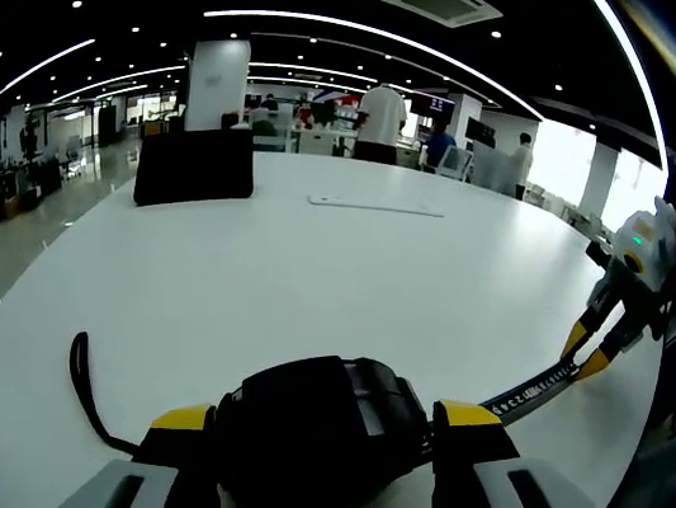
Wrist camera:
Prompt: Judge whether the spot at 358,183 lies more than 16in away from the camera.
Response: yes

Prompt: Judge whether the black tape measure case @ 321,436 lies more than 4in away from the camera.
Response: no

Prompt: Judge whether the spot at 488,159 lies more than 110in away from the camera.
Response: no

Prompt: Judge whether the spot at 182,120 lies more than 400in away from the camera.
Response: no

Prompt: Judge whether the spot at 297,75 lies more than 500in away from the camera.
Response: no

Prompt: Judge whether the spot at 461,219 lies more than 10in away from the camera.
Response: yes

